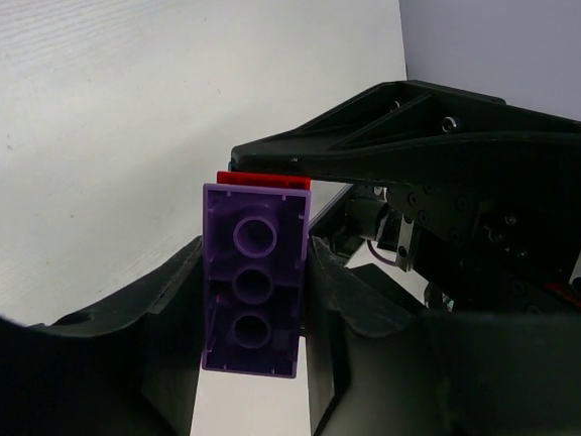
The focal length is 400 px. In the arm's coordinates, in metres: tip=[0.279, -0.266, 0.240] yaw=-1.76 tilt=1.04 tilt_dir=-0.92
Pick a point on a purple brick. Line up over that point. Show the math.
Purple brick: pixel (255, 226)
Going straight down, the gripper lands at: (42, 185)
Error right in the picture ~ -0.011 m, ignoring height (the point only appears right of the landing spot because of the viewpoint)
Error up in the picture ~ 0.012 m, ignoring height (the point only appears below the landing spot because of the viewpoint)
Picture right, in the arm's axes = (cos(yaw), sin(yaw)) = (cos(-1.76), sin(-1.76)) = (-0.188, -0.982)
Picture up, in the arm's axes = (-sin(yaw), cos(yaw)) = (0.982, -0.188)
Move = error right * picture right + error up * picture up = -0.011 * (-0.188, -0.982) + 0.012 * (0.982, -0.188) = (0.014, 0.009) m
Target = tip + move = (0.279, -0.266) + (0.014, 0.009) = (0.293, -0.257) m
Distance to move = sqrt(0.014**2 + 0.009**2) = 0.017 m
Lined up to begin with (within 0.02 m)? 0.017 < 0.02, so yes
